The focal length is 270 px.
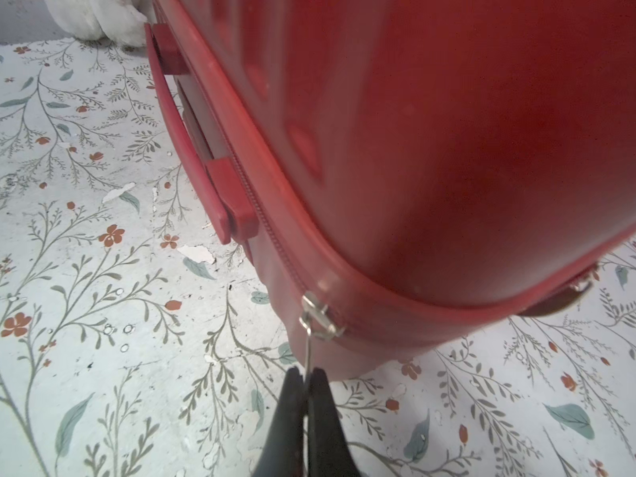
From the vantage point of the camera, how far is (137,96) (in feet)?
1.049

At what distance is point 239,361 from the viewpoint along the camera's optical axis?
184mm

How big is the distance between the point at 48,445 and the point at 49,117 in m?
0.301

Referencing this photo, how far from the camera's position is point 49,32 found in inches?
14.71

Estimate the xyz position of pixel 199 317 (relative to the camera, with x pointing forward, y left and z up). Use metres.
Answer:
(0.195, 0.088, -0.054)

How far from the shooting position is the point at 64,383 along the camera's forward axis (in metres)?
0.159

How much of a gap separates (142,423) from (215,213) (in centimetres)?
13.7

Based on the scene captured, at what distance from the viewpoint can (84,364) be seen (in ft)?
0.545

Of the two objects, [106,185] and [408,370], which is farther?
[106,185]

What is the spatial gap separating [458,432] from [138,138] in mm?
378

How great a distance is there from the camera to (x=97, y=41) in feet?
1.212

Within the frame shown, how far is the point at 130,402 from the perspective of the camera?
0.161 meters

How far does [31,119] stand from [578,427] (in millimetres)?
555

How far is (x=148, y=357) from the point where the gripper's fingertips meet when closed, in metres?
0.138

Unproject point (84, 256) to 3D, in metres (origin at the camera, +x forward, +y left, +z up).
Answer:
(0.203, 0.186, -0.013)

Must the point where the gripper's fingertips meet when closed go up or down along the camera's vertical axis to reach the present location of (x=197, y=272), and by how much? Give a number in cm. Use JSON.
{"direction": "up", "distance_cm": 2.4}

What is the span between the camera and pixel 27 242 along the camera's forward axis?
0.658 feet

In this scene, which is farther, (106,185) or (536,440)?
(106,185)

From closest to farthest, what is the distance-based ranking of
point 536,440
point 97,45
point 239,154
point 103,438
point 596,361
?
point 239,154
point 103,438
point 536,440
point 596,361
point 97,45

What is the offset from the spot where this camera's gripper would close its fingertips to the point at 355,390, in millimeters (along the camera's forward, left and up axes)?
(92, -30, -49)

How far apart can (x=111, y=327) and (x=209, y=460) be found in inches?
4.16

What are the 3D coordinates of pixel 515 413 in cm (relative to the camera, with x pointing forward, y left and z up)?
(19.9, -14.1, -11.6)

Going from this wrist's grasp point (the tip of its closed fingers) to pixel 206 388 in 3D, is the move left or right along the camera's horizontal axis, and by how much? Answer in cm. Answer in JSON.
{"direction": "left", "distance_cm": 6.9}

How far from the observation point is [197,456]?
0.154 m

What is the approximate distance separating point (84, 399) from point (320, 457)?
0.179 meters

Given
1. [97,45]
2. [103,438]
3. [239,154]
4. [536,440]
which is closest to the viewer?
[239,154]
